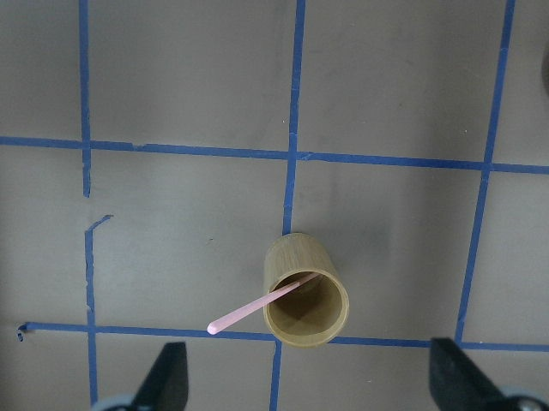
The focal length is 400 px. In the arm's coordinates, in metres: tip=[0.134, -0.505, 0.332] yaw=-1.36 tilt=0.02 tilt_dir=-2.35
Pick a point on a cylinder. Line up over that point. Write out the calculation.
Cylinder: at (296, 254)
Where the gripper would land: (283, 216)
Offset right in the picture ≈ 0.011 m
Offset up in the picture ≈ -0.027 m
Picture right, in the arm's axes = (cos(yaw), sin(yaw)) = (cos(-1.36), sin(-1.36)) = (0.209, -0.978)
Picture up, in the arm's axes = (-sin(yaw), cos(yaw)) = (0.978, 0.209)
Move = offset right * picture right + offset up * picture up = 0.011 * (0.209, -0.978) + (-0.027) * (0.978, 0.209) = (-0.024, -0.016) m
New position = tip + move = (0.134, -0.505) + (-0.024, -0.016) = (0.110, -0.521) m
Length of the move = sqrt((-0.024)^2 + (-0.016)^2) = 0.029 m
Lined up to begin with (within 0.02 m)? 0.029 >= 0.02, so no
